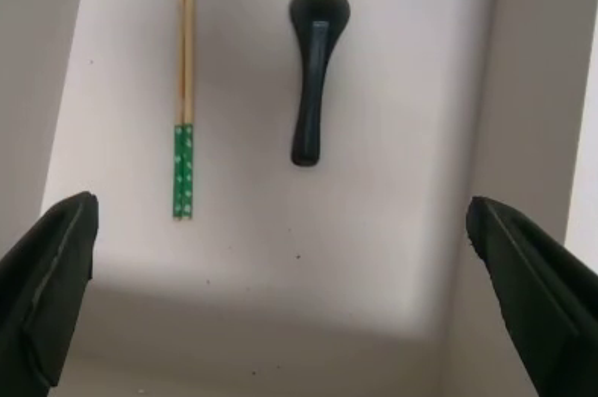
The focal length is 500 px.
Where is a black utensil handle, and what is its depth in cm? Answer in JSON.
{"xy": [314, 64], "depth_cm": 35.5}
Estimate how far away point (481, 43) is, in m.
0.365
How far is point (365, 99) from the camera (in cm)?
36.8
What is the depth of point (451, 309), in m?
0.366
